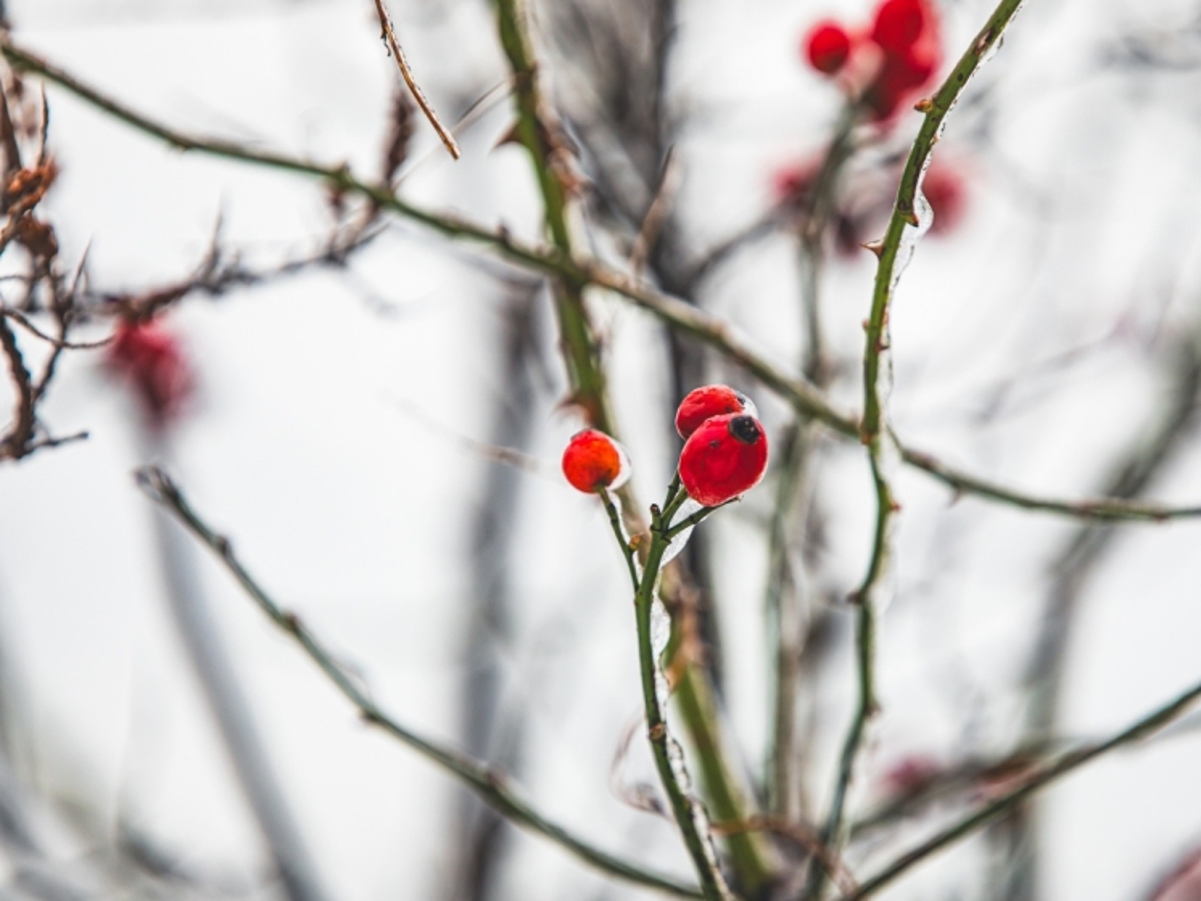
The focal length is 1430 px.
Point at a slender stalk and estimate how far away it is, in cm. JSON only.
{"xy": [799, 465], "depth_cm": 27.1}
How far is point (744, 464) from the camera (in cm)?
14.7
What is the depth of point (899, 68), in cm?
27.8
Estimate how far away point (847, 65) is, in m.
0.288
